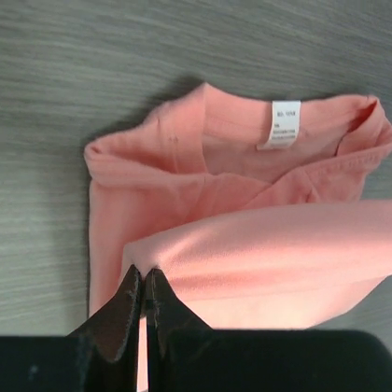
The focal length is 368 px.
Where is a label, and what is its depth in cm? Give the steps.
Position in the image: (282, 123)
Opposite edges: (274, 149), (290, 101)
Apparent size = sqrt((290 - 274)^2 + (149 - 101)^2) = 51 px
True size ≈ 3.3 cm
Depth = focal length * true size / apparent size = 368 * 3.3 / 51 = 23.8 cm
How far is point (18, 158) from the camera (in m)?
0.186
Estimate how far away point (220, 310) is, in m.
0.244
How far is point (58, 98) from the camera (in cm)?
18.1
